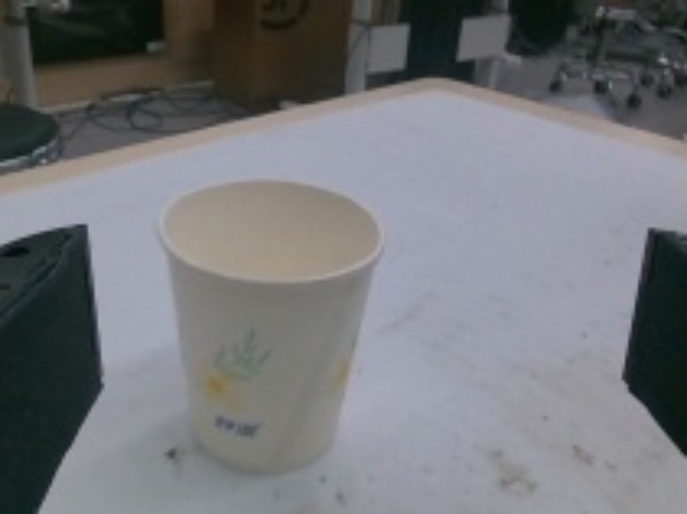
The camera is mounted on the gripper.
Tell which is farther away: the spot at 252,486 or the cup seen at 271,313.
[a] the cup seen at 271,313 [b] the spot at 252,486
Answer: [b]
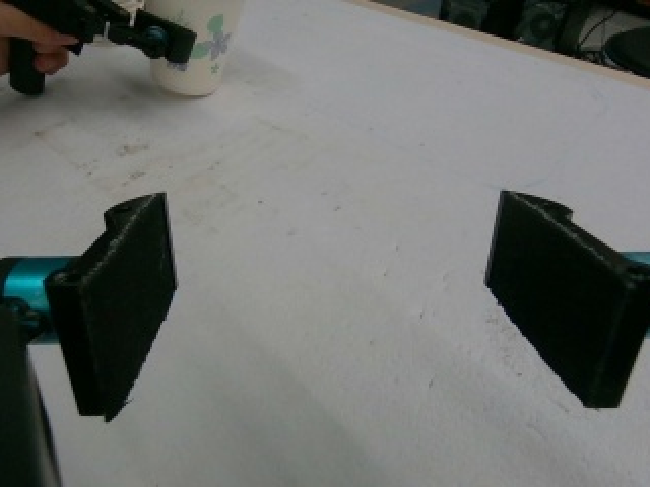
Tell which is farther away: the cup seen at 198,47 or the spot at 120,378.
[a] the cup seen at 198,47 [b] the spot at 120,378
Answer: [a]
